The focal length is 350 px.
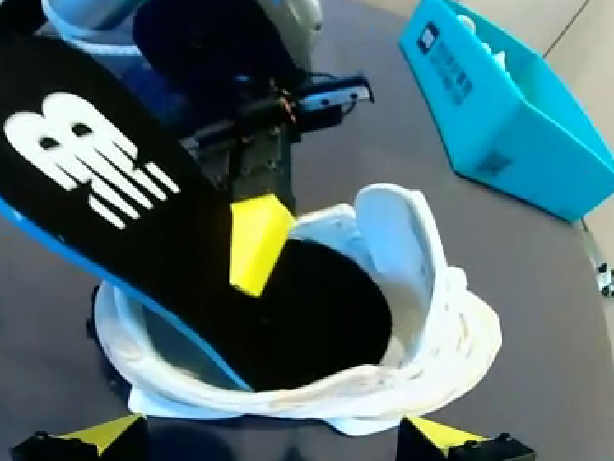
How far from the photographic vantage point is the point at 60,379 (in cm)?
17.8

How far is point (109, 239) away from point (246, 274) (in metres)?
0.061

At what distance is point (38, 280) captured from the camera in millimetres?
208

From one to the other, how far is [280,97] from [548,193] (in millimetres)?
458

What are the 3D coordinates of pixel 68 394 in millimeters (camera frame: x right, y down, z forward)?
(-163, 105, 175)

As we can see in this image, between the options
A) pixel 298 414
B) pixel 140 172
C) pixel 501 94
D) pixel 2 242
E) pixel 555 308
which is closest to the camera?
pixel 140 172

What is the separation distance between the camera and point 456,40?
0.421 meters

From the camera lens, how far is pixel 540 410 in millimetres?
280

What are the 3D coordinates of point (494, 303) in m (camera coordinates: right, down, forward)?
(0.203, 0.069, 0.328)

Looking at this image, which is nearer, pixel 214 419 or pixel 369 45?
pixel 214 419

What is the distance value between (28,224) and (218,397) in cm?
10.7

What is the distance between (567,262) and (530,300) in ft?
0.513

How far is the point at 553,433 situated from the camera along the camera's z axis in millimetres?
271

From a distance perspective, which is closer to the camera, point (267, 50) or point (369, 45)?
point (267, 50)

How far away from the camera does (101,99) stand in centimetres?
8.3

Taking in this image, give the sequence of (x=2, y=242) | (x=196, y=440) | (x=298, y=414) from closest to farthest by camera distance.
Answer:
(x=298, y=414)
(x=196, y=440)
(x=2, y=242)

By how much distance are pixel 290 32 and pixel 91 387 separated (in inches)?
10.10

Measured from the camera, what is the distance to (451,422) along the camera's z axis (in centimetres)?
24.6

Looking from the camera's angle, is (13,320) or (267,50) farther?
(13,320)

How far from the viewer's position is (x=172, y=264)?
0.107 m

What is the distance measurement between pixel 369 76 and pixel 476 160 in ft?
0.662

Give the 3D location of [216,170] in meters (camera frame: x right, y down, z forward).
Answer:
(-0.044, -0.031, 0.168)

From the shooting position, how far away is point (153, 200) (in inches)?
4.01
